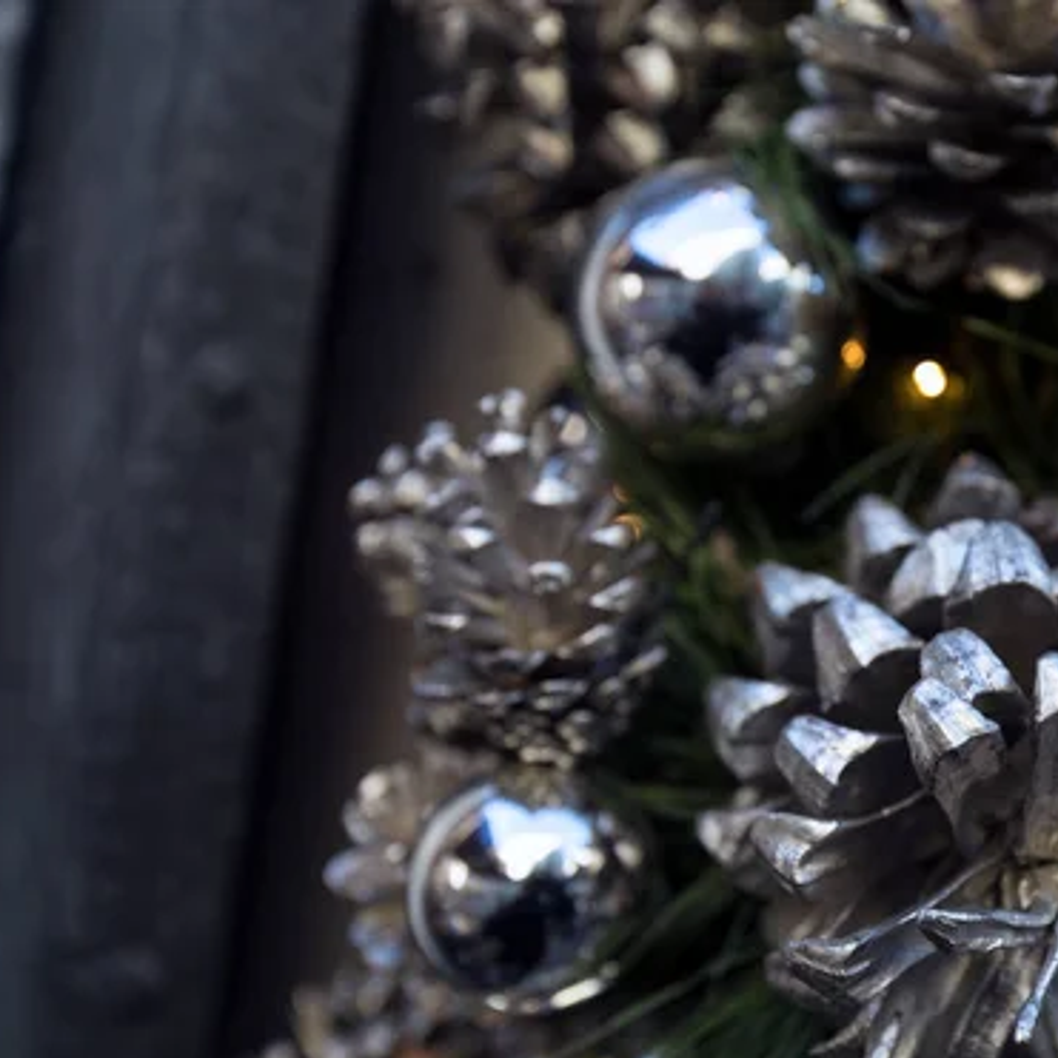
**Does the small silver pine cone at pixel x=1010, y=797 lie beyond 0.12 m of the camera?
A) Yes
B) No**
A) Yes

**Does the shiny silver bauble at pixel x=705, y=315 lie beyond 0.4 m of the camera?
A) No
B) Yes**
A) No

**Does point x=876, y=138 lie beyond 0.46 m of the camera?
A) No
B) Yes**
A) No

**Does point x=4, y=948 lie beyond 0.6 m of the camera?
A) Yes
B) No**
B) No

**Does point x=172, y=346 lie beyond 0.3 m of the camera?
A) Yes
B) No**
A) Yes

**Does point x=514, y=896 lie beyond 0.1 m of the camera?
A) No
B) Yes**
B) Yes

